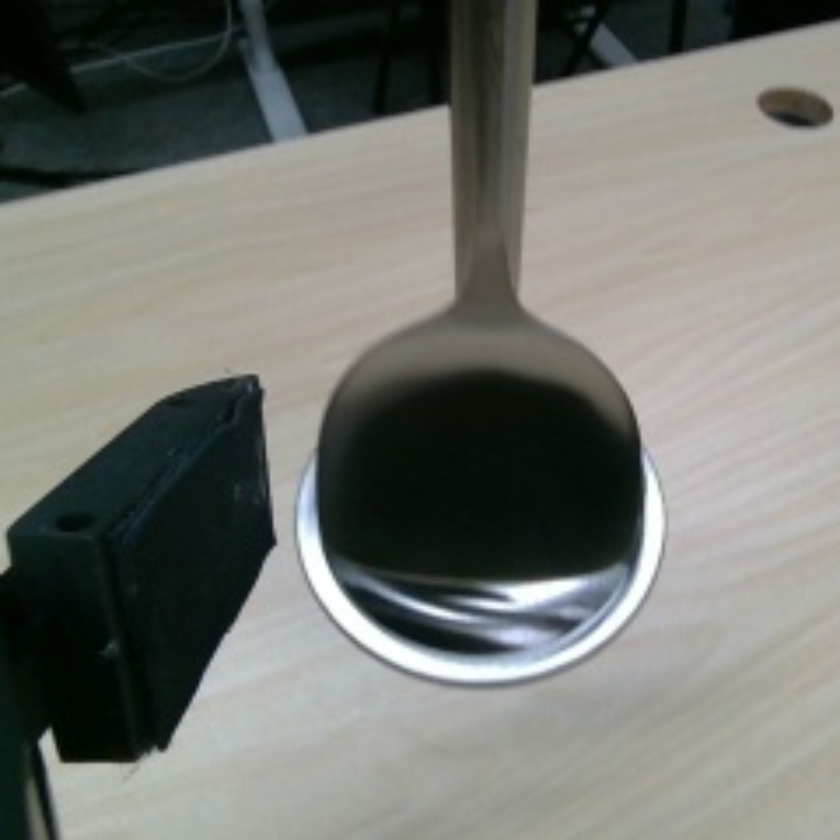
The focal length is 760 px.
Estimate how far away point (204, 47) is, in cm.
179.2
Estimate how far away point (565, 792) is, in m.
0.25
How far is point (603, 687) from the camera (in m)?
0.27
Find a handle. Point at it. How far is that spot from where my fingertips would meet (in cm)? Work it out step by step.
Where the fingertips would meet: pixel (579, 434), depth ≈ 11.2 cm
Handle: pixel (502, 96), depth ≈ 17.3 cm
Ahead = object depth - fingertip depth = 17.3 - 11.2 = 6.1 cm
Right of the fingertips ≈ -1.2 cm
Down from the fingertips ≈ -7.6 cm
Distance = sqrt(ahead^2 + right^2 + down^2) = sqrt(6.1^2 + (-1.2)^2 + (-7.6)^2) = 9.8 cm
